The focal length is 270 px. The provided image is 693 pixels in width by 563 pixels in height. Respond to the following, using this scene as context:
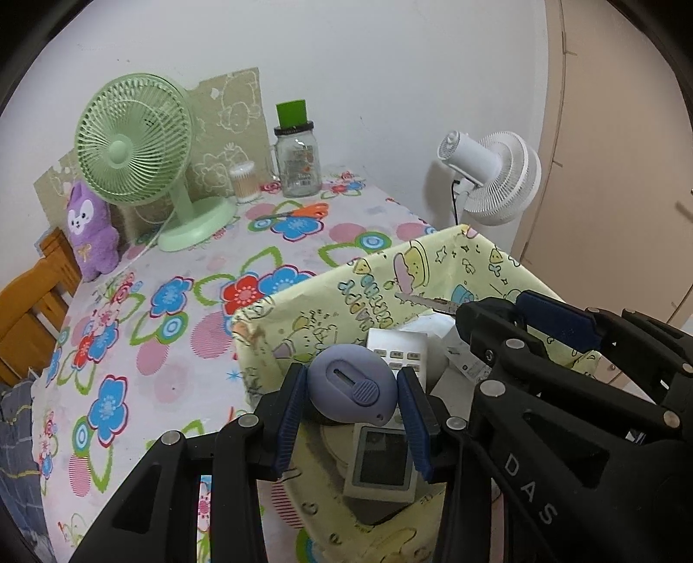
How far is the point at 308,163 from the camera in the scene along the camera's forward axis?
0.430m

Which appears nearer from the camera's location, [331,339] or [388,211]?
[331,339]

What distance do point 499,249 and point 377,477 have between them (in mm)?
181

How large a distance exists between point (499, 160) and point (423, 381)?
65.7 cm

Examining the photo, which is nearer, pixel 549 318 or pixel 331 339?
pixel 549 318

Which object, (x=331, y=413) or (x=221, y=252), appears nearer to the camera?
(x=331, y=413)

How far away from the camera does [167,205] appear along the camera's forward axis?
0.466 meters

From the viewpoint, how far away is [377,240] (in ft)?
1.177

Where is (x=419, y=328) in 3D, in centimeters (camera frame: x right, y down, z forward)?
(6.3, 2.3, 23.6)

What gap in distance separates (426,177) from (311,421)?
2.516 ft

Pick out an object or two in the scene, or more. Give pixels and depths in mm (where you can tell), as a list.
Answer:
- key blade [425,300]
- yellow cartoon-print box [303,312]: 169 mm
- purple plush [89,230]
- white remote [401,355]: 179 mm
- green desk fan [134,143]
- wooden chair [30,303]

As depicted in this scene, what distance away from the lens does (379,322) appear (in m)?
0.212

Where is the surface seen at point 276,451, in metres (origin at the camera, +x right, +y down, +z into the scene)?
(-0.021, 0.043, 0.067)

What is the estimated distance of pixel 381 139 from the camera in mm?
591

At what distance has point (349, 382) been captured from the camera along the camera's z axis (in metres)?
0.115

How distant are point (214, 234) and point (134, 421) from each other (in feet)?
1.088

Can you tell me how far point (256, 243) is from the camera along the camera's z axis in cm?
37.7

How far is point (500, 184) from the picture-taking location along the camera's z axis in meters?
0.545
